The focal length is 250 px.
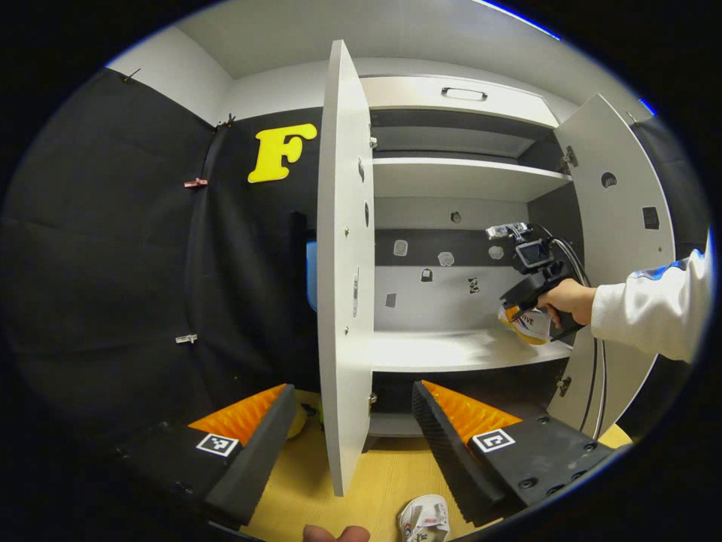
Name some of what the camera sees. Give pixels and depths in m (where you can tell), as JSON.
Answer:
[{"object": "drawer", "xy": [462, 94]}, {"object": "shoe", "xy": [532, 325], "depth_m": 0.388}, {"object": "shelf", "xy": [440, 350], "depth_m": 0.490}]

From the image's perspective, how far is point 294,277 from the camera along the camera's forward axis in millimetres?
871

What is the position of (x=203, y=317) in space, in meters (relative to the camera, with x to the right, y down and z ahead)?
(-0.636, 0.212, 0.808)

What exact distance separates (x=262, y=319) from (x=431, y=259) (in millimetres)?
669

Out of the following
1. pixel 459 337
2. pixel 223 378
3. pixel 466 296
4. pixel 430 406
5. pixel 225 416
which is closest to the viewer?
pixel 225 416

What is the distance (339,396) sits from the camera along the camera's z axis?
0.198 meters

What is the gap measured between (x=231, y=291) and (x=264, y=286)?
6.01 inches

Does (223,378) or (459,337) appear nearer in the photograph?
(459,337)

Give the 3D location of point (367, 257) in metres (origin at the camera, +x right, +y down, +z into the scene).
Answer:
(0.009, -0.023, 0.343)

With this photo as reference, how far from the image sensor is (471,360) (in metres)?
0.419

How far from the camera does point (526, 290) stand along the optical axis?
13.21 inches

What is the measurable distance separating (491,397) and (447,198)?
675 mm

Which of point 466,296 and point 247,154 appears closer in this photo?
point 466,296

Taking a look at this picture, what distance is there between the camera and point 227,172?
2.845 feet

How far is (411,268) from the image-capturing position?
0.687m

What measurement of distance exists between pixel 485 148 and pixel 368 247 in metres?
0.597

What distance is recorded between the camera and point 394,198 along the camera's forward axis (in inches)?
27.04

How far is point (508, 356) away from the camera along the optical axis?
407 mm
